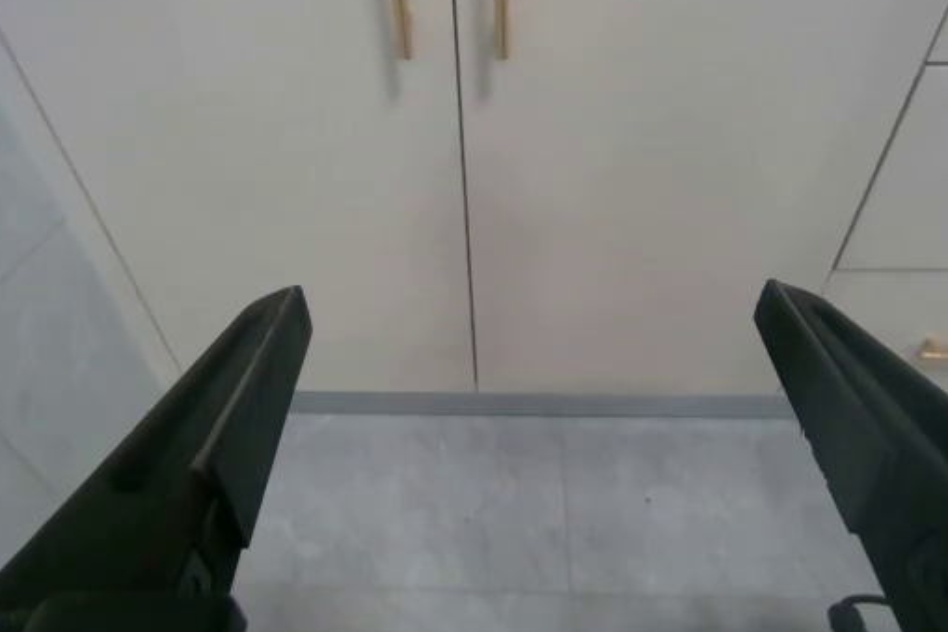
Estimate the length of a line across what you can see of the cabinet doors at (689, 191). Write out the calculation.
Physical span ≈ 39.4 cm
Edges: (472, 191), (861, 191)
Span in pixels = 861 - 472 = 389 px
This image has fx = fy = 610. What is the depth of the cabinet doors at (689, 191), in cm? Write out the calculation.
Depth = focal length * physical span / span in pixels = 610 * 39.4 / 389 = 61.8 cm
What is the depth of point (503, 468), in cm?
87.9
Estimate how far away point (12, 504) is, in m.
0.607
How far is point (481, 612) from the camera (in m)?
0.731
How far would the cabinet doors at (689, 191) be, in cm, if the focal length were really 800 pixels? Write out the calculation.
Depth = focal length * physical span / span in pixels = 800 * 39.4 / 389 = 81.0 cm
